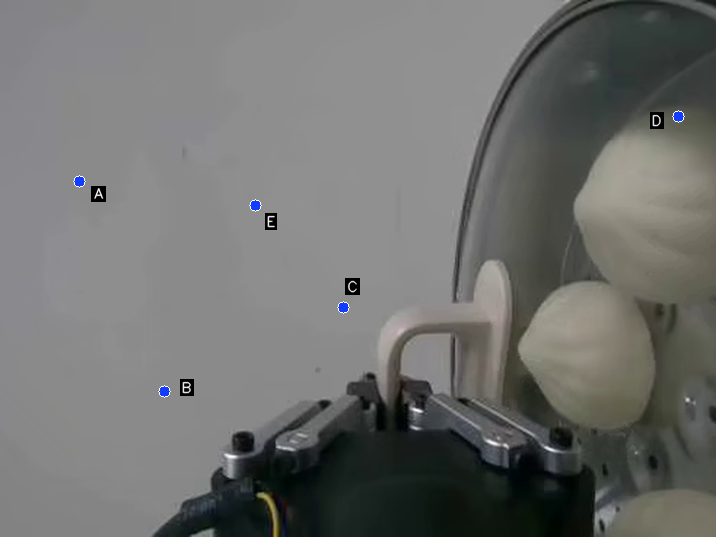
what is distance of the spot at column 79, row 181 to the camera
18.9 inches.

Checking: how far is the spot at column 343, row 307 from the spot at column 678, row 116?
14.5 inches.

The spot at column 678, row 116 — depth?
7.0 inches.

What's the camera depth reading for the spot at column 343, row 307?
20.0 inches.

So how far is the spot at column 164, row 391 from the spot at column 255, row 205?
8.7 inches.

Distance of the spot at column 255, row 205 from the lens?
19.4 inches.

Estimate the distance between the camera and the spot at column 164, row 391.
20.0 inches.

